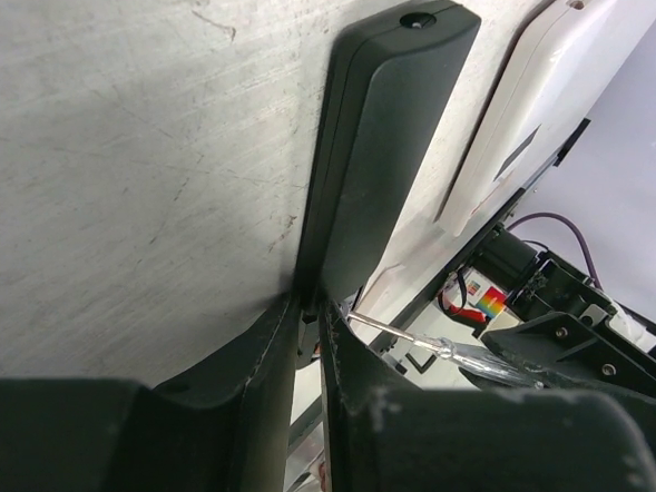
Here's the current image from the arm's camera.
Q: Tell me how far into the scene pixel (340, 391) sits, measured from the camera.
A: approx. 7.2 cm
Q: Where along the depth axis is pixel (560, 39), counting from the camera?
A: approx. 15.5 cm
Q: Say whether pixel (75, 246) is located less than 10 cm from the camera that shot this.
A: yes
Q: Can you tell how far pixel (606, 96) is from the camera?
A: approx. 63.8 cm
